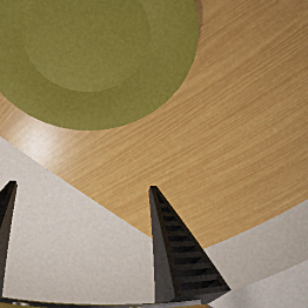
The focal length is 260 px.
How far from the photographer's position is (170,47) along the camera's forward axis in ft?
0.926

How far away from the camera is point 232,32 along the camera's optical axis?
0.951 ft

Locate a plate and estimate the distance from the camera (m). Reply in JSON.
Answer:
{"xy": [86, 28], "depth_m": 0.255}

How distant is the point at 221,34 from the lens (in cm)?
29.1

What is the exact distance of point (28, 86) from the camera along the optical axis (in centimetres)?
28.1

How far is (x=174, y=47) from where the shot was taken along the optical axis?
28.2cm

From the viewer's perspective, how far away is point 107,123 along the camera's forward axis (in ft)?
1.101

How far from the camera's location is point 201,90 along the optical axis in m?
0.342

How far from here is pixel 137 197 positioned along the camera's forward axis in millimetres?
481

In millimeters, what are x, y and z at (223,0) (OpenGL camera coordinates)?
(91, 172, -261)

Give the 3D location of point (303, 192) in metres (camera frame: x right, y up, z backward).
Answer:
(0.377, -0.087, -0.575)
